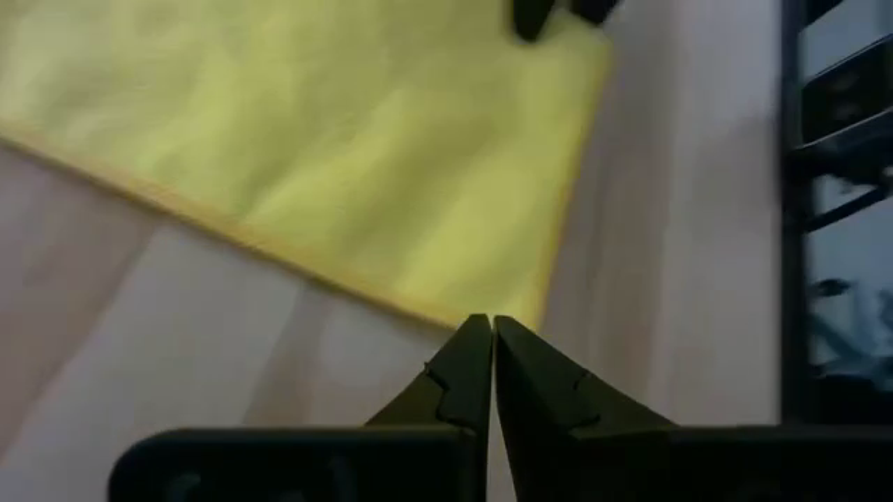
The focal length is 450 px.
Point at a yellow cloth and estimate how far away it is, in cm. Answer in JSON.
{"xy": [352, 131], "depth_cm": 15.5}
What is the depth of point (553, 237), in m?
0.17
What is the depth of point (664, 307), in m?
0.18
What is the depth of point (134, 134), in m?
0.13
